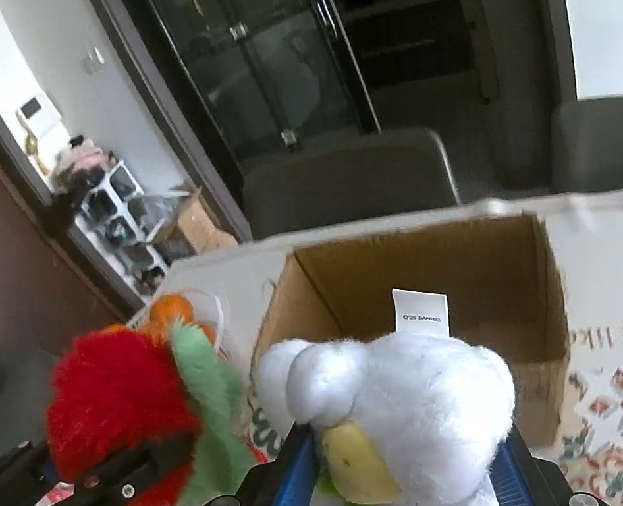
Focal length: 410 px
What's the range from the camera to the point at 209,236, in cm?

Around 191.5 cm.

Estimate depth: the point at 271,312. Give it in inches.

Around 13.8 in.

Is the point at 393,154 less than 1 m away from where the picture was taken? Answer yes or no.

Yes.

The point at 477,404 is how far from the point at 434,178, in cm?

Around 54.9 cm.

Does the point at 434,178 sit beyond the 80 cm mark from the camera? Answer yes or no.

No.

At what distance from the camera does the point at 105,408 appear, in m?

Around 0.125 m.

